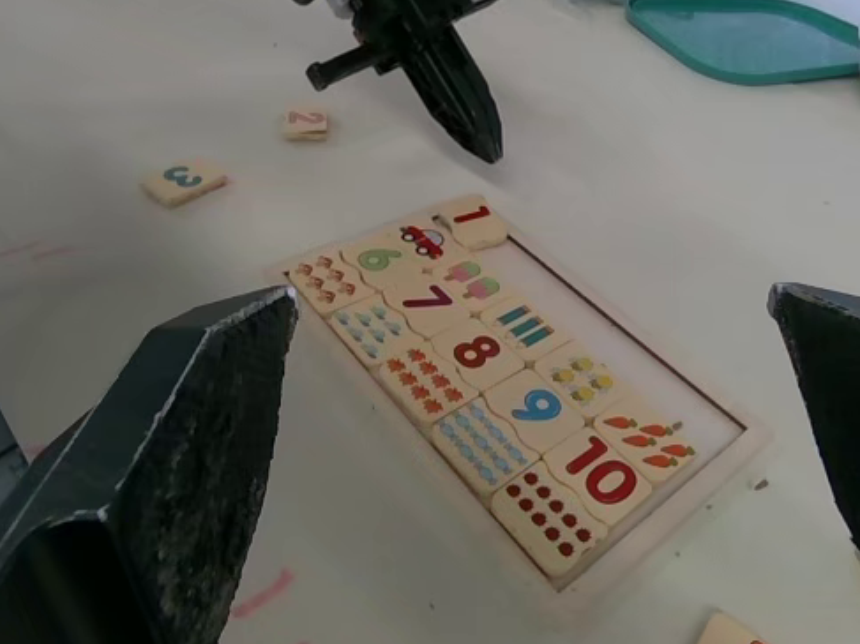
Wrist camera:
width across the tile near x=535, y=507 = 3 centimeters
